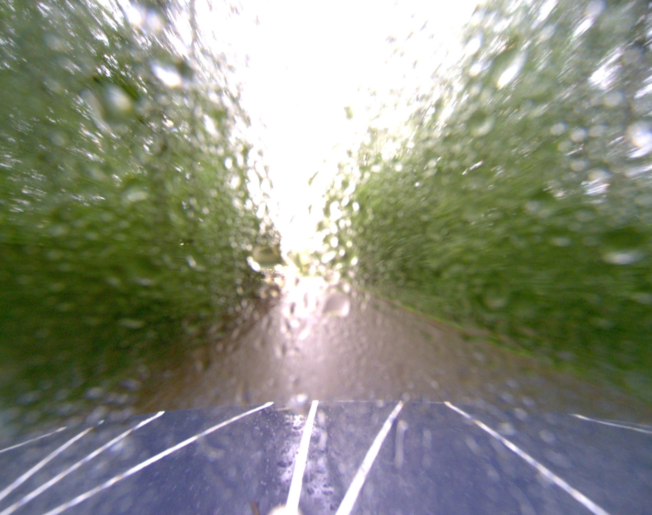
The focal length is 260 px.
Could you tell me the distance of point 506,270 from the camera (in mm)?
6761

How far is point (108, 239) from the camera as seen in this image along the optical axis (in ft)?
40.6

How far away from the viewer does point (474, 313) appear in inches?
264

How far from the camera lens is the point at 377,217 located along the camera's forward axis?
16.5m

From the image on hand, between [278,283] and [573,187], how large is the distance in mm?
25190

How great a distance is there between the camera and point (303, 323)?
7635 millimetres

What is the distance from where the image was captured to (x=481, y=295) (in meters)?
7.44

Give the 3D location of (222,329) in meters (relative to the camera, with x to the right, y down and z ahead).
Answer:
(-2.98, 2.06, 7.13)

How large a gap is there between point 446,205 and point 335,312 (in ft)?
16.3

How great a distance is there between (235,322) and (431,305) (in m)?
6.89

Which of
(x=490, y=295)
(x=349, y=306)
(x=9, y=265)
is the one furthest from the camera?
(x=349, y=306)

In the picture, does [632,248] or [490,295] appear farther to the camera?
[490,295]

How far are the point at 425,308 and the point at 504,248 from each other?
4233 millimetres

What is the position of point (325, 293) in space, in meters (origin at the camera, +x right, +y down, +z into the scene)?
(-0.10, 2.17, 15.32)

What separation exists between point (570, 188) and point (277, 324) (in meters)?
8.97

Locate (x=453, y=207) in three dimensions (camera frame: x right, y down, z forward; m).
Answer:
(3.75, -1.46, 7.93)

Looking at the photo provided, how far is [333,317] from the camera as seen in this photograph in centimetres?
818

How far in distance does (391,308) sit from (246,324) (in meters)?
5.75

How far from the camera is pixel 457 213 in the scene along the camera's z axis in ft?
24.9

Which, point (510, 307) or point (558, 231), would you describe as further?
point (510, 307)

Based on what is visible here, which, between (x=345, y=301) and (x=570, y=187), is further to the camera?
(x=345, y=301)

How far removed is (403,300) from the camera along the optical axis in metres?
11.0

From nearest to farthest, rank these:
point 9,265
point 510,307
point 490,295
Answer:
point 9,265, point 490,295, point 510,307
